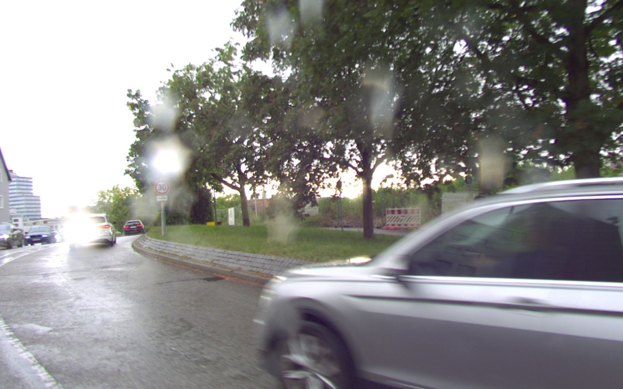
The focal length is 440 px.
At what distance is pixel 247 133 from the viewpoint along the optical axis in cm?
1797

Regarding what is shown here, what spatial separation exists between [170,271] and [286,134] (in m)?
6.52

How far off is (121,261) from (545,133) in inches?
488

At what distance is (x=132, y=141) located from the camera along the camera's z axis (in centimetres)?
2291

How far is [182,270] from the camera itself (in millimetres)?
11225

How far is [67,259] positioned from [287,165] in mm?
8608

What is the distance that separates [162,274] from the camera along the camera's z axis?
34.8 feet

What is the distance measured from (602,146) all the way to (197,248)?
10.2 meters

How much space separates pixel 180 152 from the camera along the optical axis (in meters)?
21.1

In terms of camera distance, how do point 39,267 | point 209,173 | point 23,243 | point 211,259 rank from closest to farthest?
point 211,259 < point 39,267 < point 209,173 < point 23,243

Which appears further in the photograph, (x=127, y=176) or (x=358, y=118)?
(x=127, y=176)

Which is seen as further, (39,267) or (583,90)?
(39,267)

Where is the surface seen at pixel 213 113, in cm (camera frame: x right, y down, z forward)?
(-361, -293, 1625)

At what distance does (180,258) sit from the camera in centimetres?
1218

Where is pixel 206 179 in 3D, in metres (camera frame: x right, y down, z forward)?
(-5.48, -0.80, 23.08)

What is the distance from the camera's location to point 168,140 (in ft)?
68.9

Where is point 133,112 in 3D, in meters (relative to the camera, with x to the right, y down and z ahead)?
(-8.40, -3.78, 20.98)

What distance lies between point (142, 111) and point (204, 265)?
12913mm

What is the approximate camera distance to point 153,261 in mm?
13205

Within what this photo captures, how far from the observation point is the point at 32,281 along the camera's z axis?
10183mm

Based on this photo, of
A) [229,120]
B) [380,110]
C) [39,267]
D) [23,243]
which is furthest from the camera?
[23,243]

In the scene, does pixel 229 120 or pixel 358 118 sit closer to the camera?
pixel 358 118

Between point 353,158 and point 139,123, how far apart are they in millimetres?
11790
